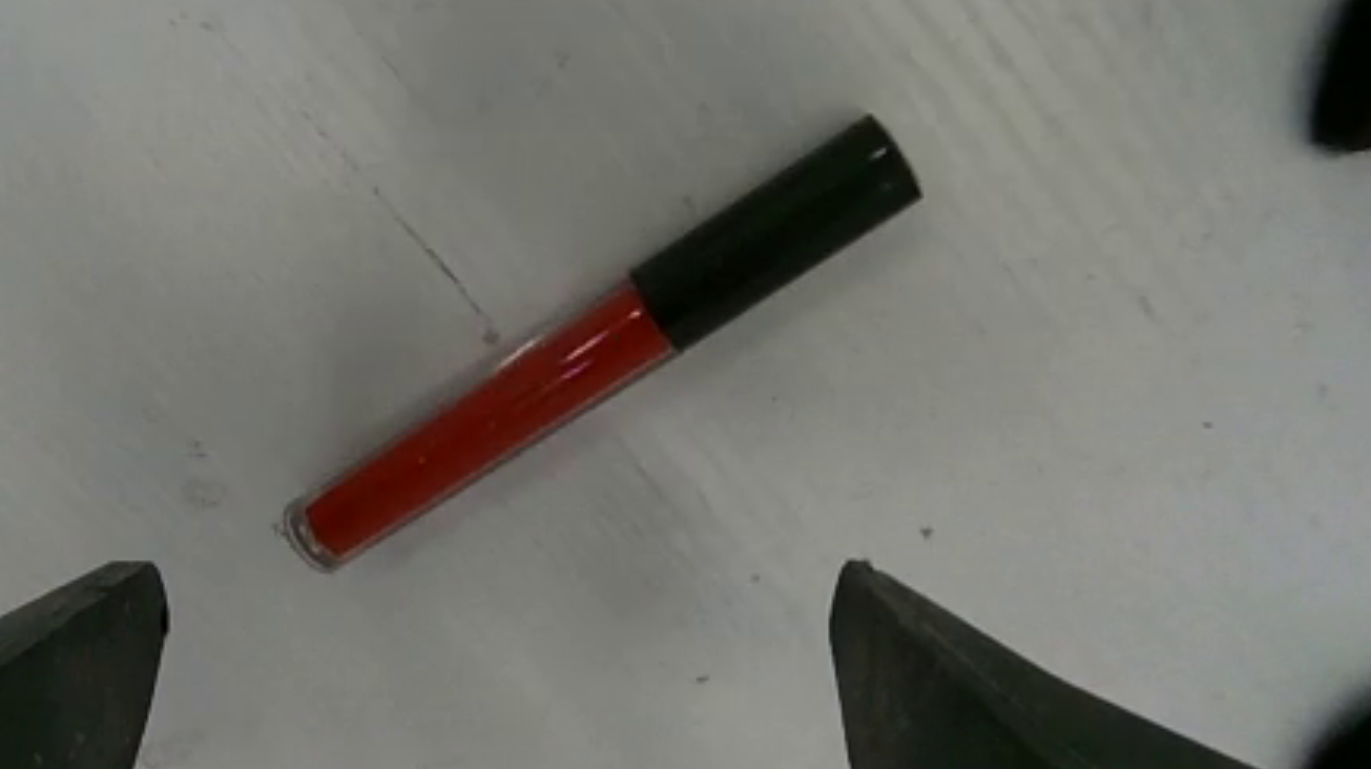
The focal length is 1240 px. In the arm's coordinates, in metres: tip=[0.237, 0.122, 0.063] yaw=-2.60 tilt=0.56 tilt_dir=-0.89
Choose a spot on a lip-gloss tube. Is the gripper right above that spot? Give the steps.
Lip-gloss tube: pixel (590, 348)
Spot straight below the gripper: (533, 463)
Error right in the image ≈ 0.009 m
Error up in the image ≈ 0.021 m
Image right, in the arm's axes = (cos(yaw), sin(yaw)) = (cos(-2.60), sin(-2.60)) = (-0.857, -0.516)
Image up, in the arm's axes = (-sin(yaw), cos(yaw)) = (0.516, -0.857)
Move = error right × image right + error up × image up = 0.009 × (-0.857, -0.516) + 0.021 × (0.516, -0.857) = (0.003, -0.023) m
Goal = tip + move = (0.237, 0.122) + (0.003, -0.023) = (0.240, 0.099) m
Length of the move = √(0.003² + (-0.023)²) = 0.023 m
Lined up (within 0.02 m)? 0.023 ≥ 0.02, so no
